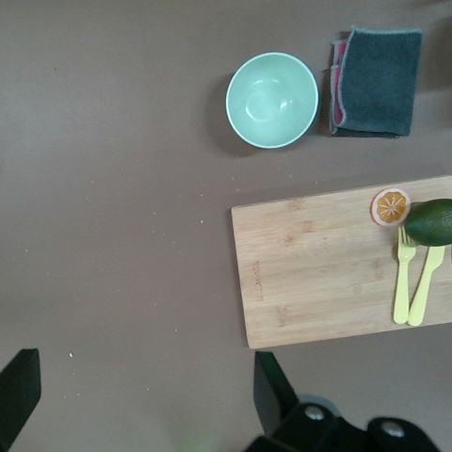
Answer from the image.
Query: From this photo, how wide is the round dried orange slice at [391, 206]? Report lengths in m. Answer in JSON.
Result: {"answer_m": 0.056}
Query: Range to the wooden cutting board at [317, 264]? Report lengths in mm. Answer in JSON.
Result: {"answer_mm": 560}
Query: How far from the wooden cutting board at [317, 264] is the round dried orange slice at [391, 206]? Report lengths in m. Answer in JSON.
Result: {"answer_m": 0.134}
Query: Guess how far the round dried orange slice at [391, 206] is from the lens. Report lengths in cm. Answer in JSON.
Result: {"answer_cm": 53.2}
